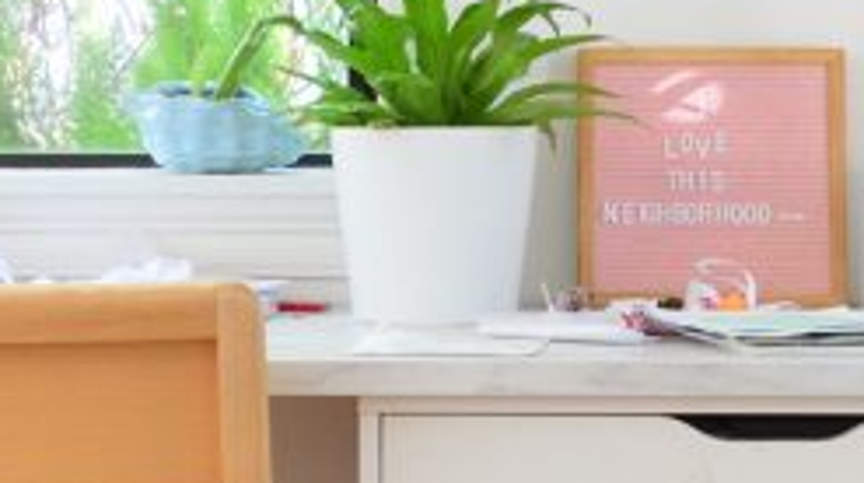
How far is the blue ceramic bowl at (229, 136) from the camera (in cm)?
302.1
